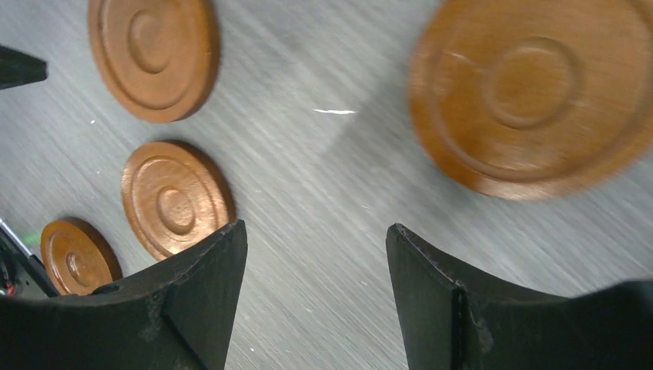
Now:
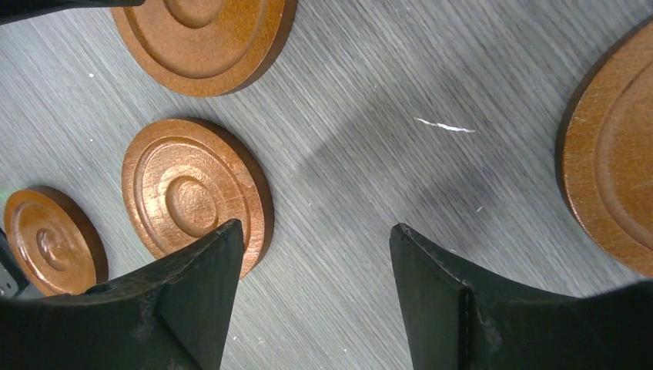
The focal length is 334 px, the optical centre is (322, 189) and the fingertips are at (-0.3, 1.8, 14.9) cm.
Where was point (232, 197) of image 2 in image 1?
[203, 197]
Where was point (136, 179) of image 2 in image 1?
[132, 195]
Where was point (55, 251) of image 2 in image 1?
[82, 270]
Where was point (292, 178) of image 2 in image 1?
[242, 173]
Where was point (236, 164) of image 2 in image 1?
[199, 169]
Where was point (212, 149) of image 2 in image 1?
[181, 160]
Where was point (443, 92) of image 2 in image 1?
[328, 87]
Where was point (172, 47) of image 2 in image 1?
[143, 89]
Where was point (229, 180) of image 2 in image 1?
[198, 183]
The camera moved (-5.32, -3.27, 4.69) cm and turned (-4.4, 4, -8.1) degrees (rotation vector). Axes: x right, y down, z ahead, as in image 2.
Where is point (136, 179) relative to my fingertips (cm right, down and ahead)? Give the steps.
Match in image 1: (132, 195)
Lens distortion: small
With the camera's turn undone = (132, 195) rotated by (4.4, -4, 8.1) degrees = (102, 139)
Shift in y = 139 − 179 = -40 px
Pixels from centre = 139 − 189 = -50 px
Depth = (focal length × move down − pixels from centre × move ahead) ÷ shift = (334 × (-3.27) − (-50) × 4.69) ÷ (-40) = (-1092.18 − (-234.5)) ÷ (-40) = -857.68 ÷ (-40) = 21.4 cm
Right of the camera = (x − centre x) × depth ÷ focal length = (136 − 322) × 21.4 ÷ 334 = -11.9 cm
Down from the camera = (y − centre y) × depth ÷ focal length = (179 − 189) × 21.4 ÷ 334 = -0.6 cm
Offset = (right, down, depth) − fingertips = (-11.9, -0.6, 21.4) − (-0.3, 1.8, 14.9) = (-11.6, -2.4, 6.5) cm
Is that point where the fingertips would close? no
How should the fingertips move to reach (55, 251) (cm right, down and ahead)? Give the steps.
Match in image 1: (82, 270)
Lens distortion: small
With the camera's turn undone = (82, 270) rotated by (4.4, -4, 8.1) degrees = (40, 210)
Shift in y = 210 − 251 = -41 px
Pixels from centre = 210 − 189 = 21 px
Depth = (focal length × move down − pixels from centre × move ahead) ÷ shift = (334 × (-3.27) − 21 × 4.69) ÷ (-41) = (-1092.18 − 98.49) ÷ (-41) = -1190.67 ÷ (-41) = 29.0 cm
Right of the camera ≈ -23.5 cm
Down from the camera ≈ 5.5 cm
Offset = (right, down, depth) − fingertips = (-23.5, 5.5, 29.0) − (-0.3, 1.8, 14.9) = (-23.2, 3.7, 14.1) cm
Is that point where the fingertips would close? no
